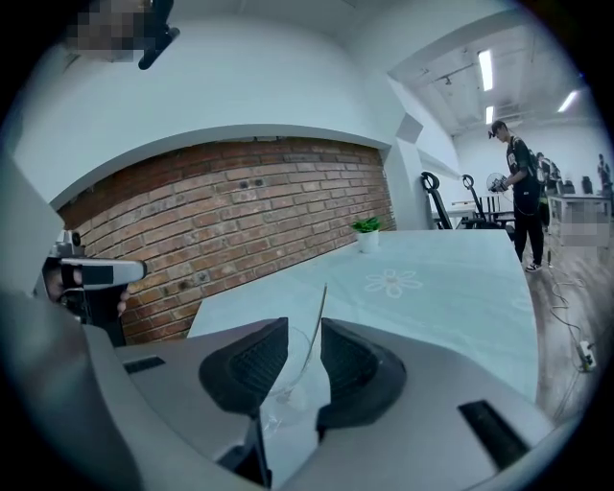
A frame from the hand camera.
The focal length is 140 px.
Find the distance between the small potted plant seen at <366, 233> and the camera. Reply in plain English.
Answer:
It's about 59.6 centimeters away.
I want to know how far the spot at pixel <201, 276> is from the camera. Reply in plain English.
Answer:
53.5 centimeters from the camera.
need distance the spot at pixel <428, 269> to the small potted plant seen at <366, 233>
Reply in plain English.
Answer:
Around 29.9 centimeters, point to point.
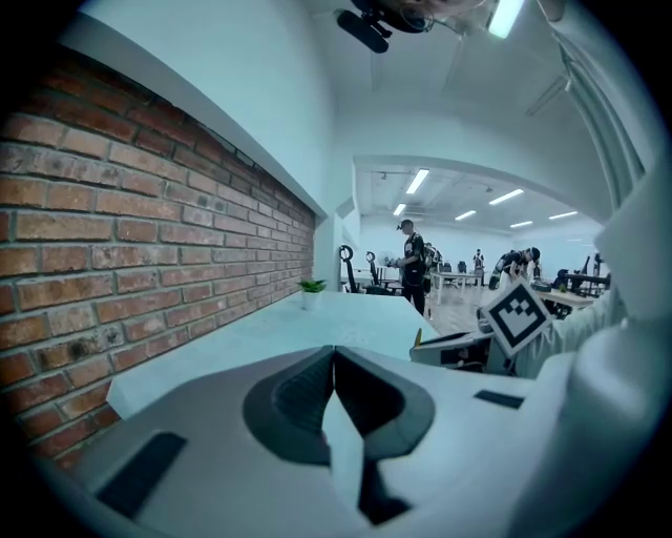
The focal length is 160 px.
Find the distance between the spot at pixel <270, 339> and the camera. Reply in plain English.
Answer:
It's about 46.5 centimeters away.
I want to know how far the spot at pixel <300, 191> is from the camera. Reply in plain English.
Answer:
88.3 centimeters from the camera.
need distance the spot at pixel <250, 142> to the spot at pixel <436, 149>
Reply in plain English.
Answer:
Around 177.2 centimeters, point to point.
